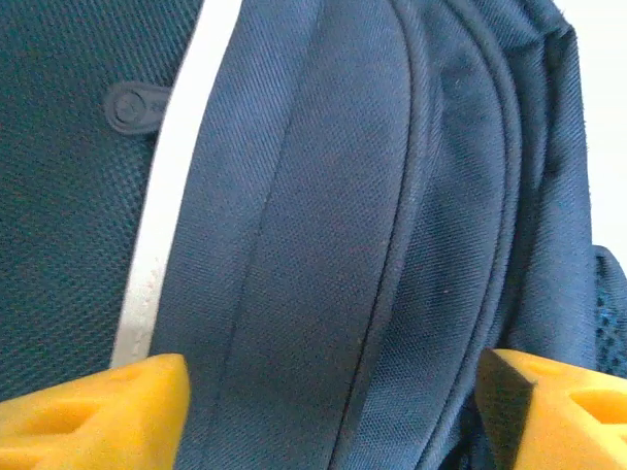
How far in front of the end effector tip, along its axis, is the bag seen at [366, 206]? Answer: Estimated 0.022 meters.
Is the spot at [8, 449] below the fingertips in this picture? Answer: Yes.
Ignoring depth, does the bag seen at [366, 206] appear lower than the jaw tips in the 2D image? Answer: No.
